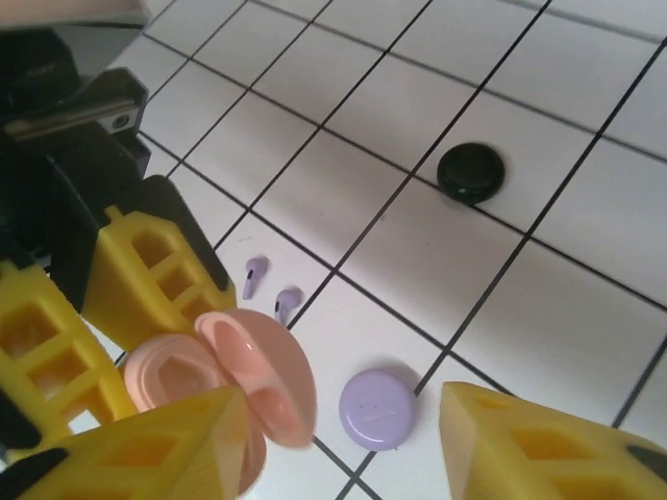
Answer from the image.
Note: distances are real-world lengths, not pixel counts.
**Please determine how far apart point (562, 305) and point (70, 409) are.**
27.3 centimeters

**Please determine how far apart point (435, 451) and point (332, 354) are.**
9.0 centimeters

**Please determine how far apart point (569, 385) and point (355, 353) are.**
13.5 centimeters

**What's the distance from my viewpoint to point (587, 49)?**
33.8 centimeters

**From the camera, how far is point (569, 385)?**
24.9 centimeters

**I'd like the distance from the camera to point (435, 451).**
25.2 centimeters

